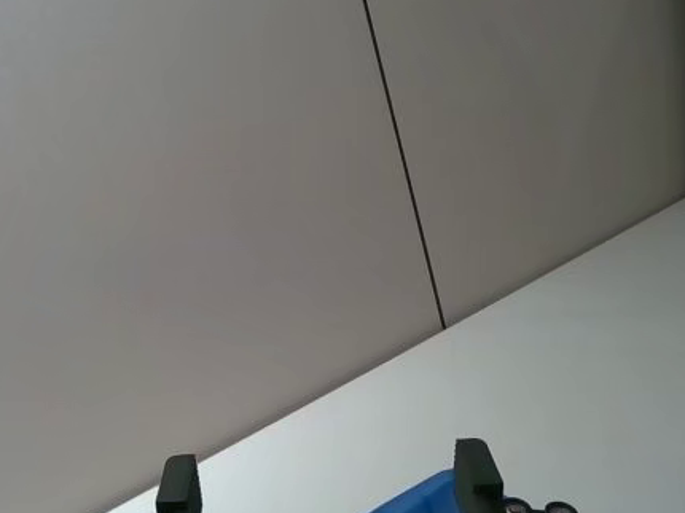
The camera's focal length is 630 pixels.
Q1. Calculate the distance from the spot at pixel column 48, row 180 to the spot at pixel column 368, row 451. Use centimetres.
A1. Roughly 32 cm.

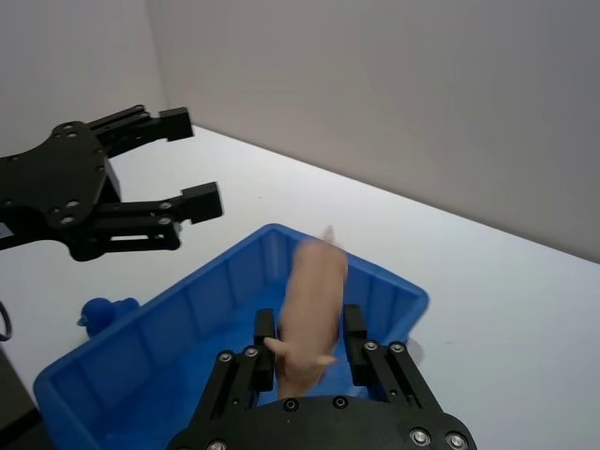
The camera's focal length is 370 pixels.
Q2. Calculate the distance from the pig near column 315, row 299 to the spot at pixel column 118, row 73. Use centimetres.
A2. Roughly 80 cm.

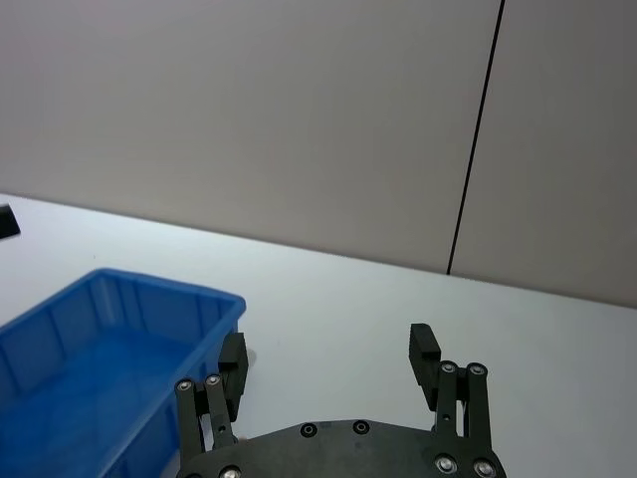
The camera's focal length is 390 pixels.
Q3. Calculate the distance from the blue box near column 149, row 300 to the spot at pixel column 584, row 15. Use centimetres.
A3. Roughly 54 cm.

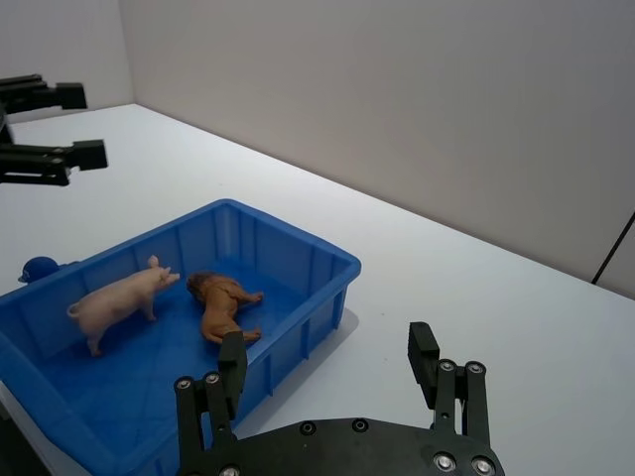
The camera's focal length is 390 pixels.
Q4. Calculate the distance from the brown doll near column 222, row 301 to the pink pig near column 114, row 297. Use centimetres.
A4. Roughly 9 cm.

